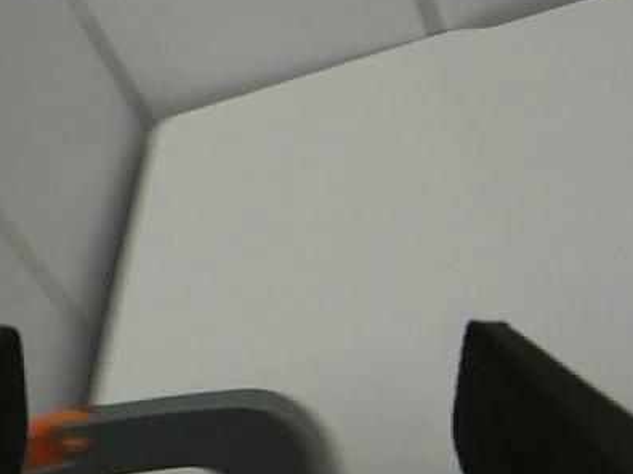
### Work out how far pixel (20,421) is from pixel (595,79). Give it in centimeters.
Best guess: 74.0 centimeters.

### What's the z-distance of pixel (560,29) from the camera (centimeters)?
I'd estimate 85.2 centimeters.

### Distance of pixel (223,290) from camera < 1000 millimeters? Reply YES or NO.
YES.

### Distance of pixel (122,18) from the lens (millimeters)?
I'd estimate 793 millimeters.

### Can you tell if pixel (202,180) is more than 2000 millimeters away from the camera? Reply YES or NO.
NO.

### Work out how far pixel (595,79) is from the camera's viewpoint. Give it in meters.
Roughly 0.767 meters.

